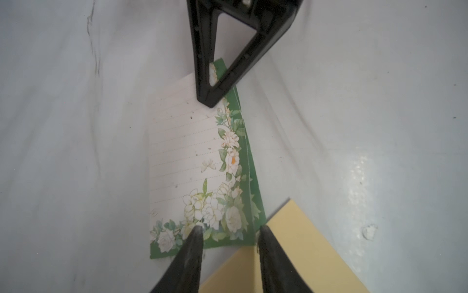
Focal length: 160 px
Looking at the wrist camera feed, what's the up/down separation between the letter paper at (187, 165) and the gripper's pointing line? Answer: Up 0.5in
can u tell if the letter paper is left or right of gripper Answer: Left
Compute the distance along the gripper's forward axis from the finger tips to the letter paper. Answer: 1.9in
